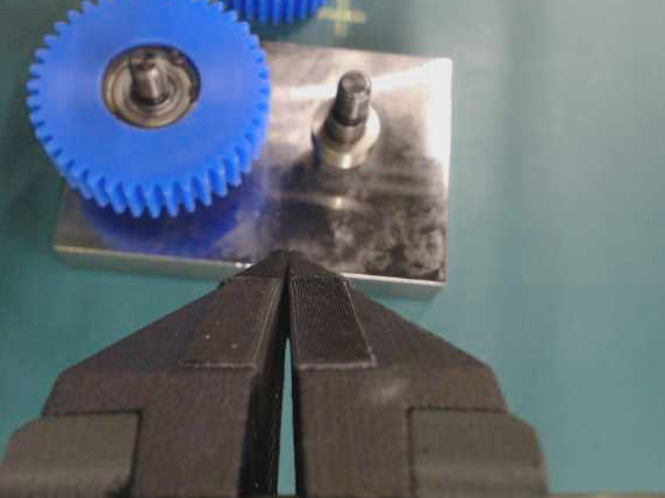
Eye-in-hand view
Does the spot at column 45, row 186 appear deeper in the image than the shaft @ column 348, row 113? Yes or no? yes
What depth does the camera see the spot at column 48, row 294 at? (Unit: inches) Depth: 11.3 in.
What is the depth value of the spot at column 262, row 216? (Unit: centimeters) About 28.3 cm from the camera.
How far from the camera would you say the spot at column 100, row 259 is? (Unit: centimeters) Estimated at 28.1 cm.
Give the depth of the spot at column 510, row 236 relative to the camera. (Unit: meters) I'd say 0.311 m.
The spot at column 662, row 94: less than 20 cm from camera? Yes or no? no
